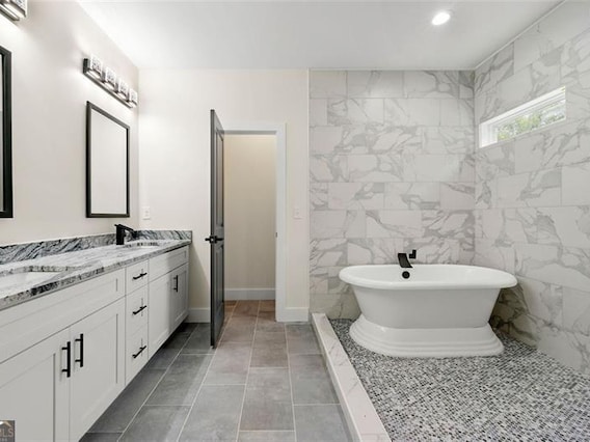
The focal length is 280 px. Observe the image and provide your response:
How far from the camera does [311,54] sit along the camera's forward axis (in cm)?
268

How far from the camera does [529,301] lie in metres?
2.36

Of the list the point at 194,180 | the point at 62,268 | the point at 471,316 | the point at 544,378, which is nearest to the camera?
the point at 62,268

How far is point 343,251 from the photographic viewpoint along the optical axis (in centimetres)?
298

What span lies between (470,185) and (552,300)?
1.31m

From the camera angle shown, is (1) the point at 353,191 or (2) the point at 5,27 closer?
(2) the point at 5,27

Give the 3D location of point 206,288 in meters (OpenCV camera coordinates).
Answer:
(-0.97, 0.74, 2.97)

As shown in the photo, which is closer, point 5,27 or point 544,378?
point 5,27

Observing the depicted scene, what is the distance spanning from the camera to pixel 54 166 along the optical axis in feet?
5.71

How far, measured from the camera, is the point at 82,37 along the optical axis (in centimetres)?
200

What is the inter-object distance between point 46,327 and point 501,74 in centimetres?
376

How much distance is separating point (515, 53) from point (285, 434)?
340cm

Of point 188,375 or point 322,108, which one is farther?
point 322,108

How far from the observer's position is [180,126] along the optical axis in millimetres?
2900

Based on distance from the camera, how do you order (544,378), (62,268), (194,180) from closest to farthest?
(62,268) → (544,378) → (194,180)

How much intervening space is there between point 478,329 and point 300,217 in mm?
1813

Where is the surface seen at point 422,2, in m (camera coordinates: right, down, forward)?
(0.91, -1.58, 2.06)

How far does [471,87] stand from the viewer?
3.06 m

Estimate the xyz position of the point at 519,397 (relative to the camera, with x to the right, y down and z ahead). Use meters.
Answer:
(1.31, 1.03, 1.69)

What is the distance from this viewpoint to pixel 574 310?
2015 mm

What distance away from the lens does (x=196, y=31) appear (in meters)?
2.29

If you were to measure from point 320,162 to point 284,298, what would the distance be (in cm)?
151

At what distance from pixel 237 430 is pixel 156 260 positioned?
124 cm
